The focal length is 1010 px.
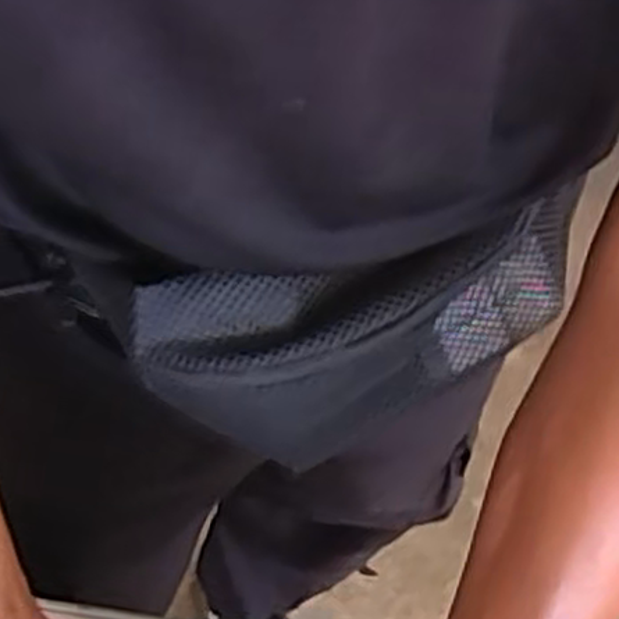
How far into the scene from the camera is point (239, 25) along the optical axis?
28.0 centimetres

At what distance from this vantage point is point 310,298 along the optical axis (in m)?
0.444

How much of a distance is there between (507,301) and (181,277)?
161 mm

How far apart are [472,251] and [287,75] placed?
175 millimetres

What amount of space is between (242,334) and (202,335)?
0.018 m

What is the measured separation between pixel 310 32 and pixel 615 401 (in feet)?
0.587

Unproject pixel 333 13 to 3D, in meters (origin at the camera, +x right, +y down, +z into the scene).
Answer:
(0.006, -0.081, 0.278)

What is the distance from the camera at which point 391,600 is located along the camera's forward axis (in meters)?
1.361

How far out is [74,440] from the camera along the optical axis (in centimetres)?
57.5

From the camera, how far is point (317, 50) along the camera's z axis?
0.950 ft

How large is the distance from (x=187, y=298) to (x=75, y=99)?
0.429ft

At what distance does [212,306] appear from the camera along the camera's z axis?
437 mm

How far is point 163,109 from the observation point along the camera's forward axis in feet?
1.049

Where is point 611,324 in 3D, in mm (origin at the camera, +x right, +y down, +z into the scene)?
(109, 6, 379)

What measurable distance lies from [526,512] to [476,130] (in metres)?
0.149

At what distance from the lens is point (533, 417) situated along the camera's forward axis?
408 mm

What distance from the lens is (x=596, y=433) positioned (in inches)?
14.80

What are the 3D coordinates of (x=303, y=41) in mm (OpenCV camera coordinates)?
(-2, -75, 285)
